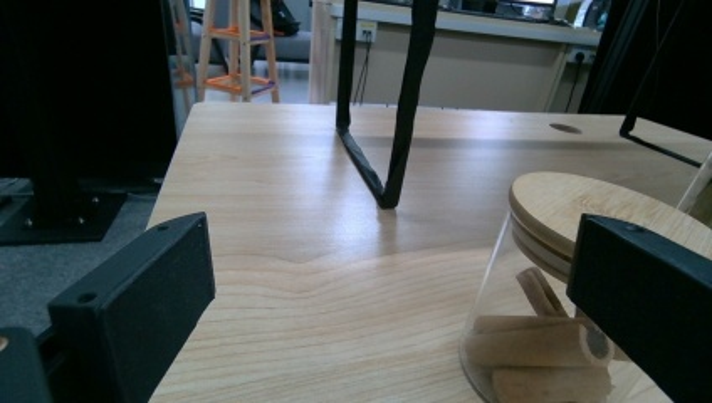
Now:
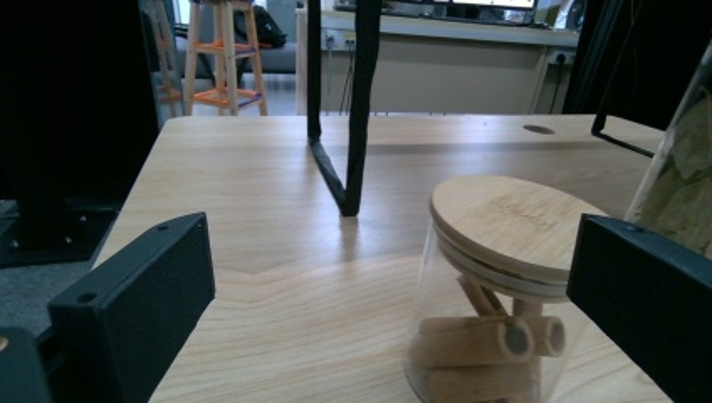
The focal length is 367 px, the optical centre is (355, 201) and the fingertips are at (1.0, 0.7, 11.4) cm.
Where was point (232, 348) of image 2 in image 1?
[286, 338]
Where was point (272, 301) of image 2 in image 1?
[321, 292]
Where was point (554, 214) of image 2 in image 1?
[641, 215]
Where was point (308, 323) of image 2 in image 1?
[359, 315]
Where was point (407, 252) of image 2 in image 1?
[450, 247]
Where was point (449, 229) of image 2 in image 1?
[541, 227]
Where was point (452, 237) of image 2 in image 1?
[544, 236]
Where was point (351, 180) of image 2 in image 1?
[394, 172]
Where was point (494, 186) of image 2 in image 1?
[571, 185]
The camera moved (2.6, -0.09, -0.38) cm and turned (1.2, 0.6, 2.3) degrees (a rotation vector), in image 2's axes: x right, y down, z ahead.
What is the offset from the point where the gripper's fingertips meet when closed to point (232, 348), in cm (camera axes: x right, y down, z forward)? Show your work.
Same point in image 1: (286, 338)
Lens distortion: small
With the camera's turn undone = (286, 338) rotated by (-1.2, -0.6, -2.3) degrees = (287, 350)
Parallax in x = 287 − 232 = 55 px
Pixels from centre = 287 − 355 = -68 px
Depth = (focal length × move right − pixels from centre × move ahead) / parallax = (367 × 2.6 − (-68) × (-0.38)) / 55 = (954.2 − 25.84) / 55 = 928.36 / 55 = 16.9 cm
Right of the camera = (x − centre x) × depth / focal length = (232 − 355) × 16.9 / 367 = -5.7 cm
Down from the camera = (y − centre y) × depth / focal length = (348 − 201) × 16.9 / 367 = 6.8 cm
From the fingertips = (right, down, depth) − fingertips = (-5.7, 6.8, 16.9) − (1.0, 0.7, 11.4) = (-6.7, 6.1, 5.5) cm
Is that point where the fingertips would close? no
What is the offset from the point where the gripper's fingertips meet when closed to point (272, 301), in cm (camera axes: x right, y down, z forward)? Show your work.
Same point in image 1: (321, 292)
Lens distortion: small
With the camera's turn undone = (321, 292) rotated by (-1.2, -0.6, -2.3) degrees = (321, 302)
Parallax in x = 321 − 272 = 49 px
Pixels from centre = 321 − 355 = -34 px
Depth = (focal length × move right − pixels from centre × move ahead) / parallax = (367 × 2.6 − (-34) × (-0.38)) / 49 = (954.2 − 12.92) / 49 = 941.28 / 49 = 19.2 cm
Right of the camera = (x − centre x) × depth / focal length = (272 − 355) × 19.2 / 367 = -4.3 cm
Down from the camera = (y − centre y) × depth / focal length = (301 − 201) × 19.2 / 367 = 5.2 cm
From the fingertips = (right, down, depth) − fingertips = (-4.3, 5.2, 19.2) − (1.0, 0.7, 11.4) = (-5.3, 4.5, 7.8) cm
Is that point where the fingertips would close? no
